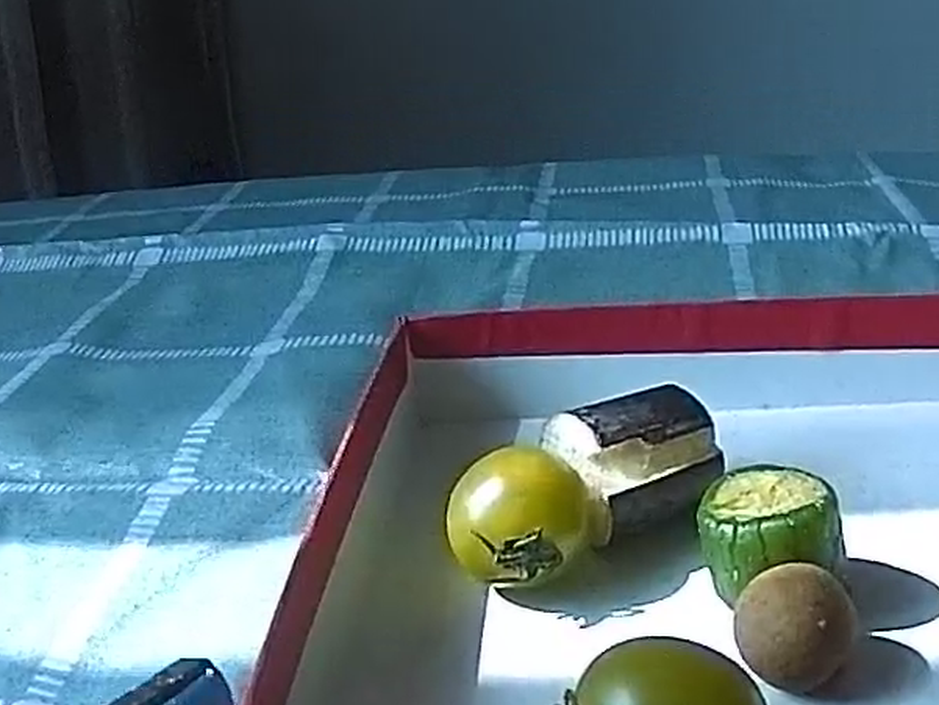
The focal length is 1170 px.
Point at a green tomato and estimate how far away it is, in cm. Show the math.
Pixel: (669, 690)
Opposite edges: (567, 690), (758, 690)
Apparent size = 758 - 567 = 191 px
Real size ≈ 3.5 cm
Distance = focal length · real size / apparent size = 1170 · 3.5 / 191 = 21.4 cm
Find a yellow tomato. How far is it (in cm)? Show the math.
Pixel: (517, 515)
Opposite edges: (453, 556), (580, 477)
Apparent size = √((580 - 453)² + (556 - 477)²) = 150 px
Real size ≈ 3.5 cm
Distance = focal length · real size / apparent size = 1170 · 3.5 / 150 = 27.3 cm
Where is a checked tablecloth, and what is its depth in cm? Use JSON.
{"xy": [25, 460], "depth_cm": 33.8}
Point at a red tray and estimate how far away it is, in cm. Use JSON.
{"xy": [806, 327], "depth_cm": 35.4}
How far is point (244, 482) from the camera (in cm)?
33.0
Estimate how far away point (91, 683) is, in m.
0.245
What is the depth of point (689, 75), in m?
1.185
